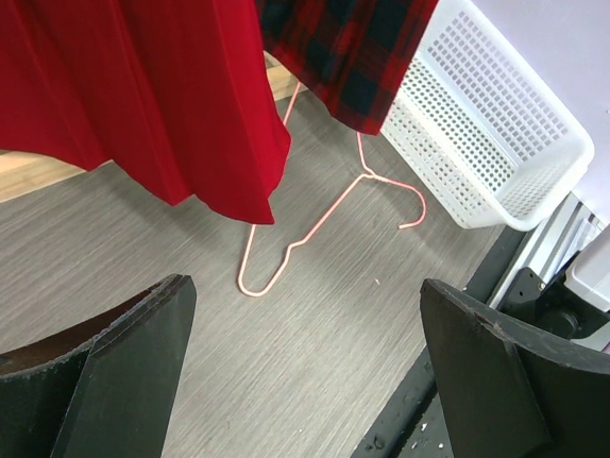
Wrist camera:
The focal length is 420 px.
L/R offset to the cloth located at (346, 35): 4.0cm right
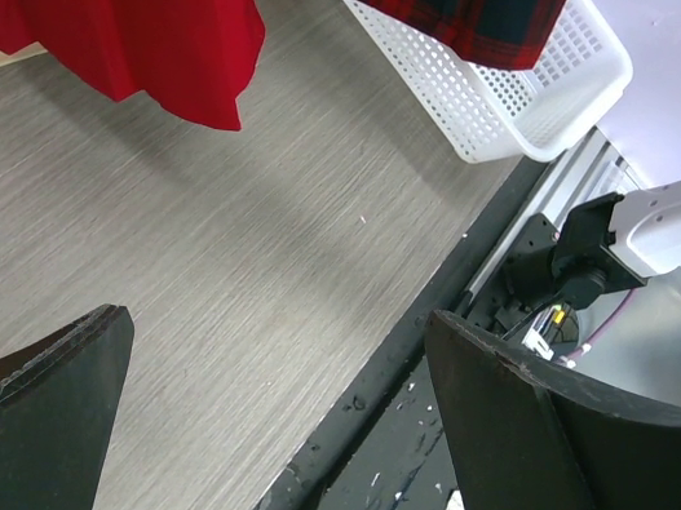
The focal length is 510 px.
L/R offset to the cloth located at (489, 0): 17.1cm right
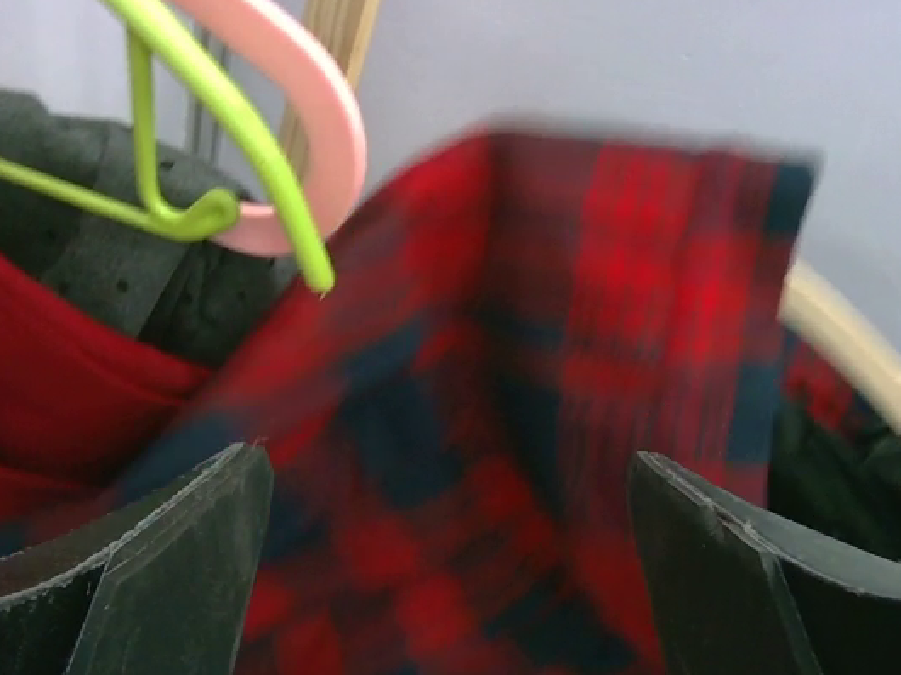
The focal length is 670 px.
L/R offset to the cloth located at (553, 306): 3.8cm right
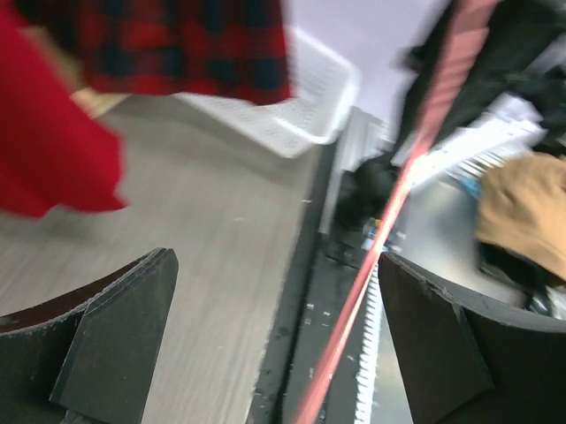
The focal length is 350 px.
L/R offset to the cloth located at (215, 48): 8.4cm left
